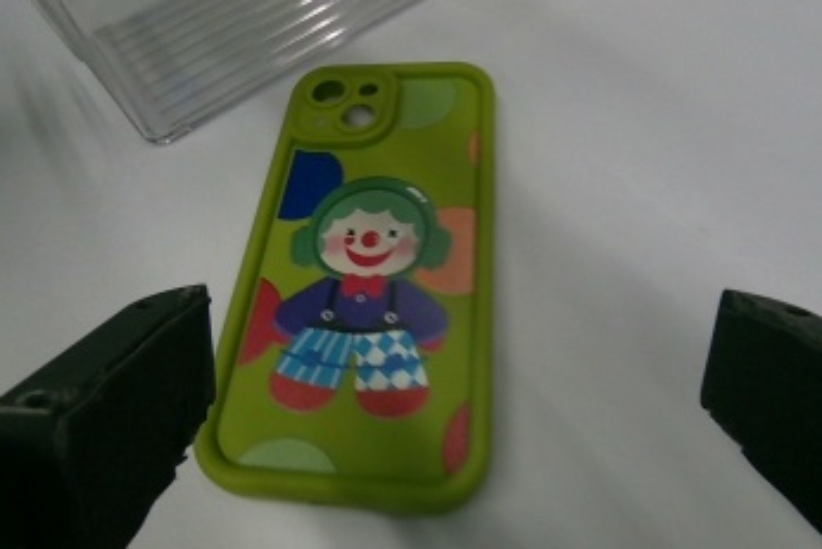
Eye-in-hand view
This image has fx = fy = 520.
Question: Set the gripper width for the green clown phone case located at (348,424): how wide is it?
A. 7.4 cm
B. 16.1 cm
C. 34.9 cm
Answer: A

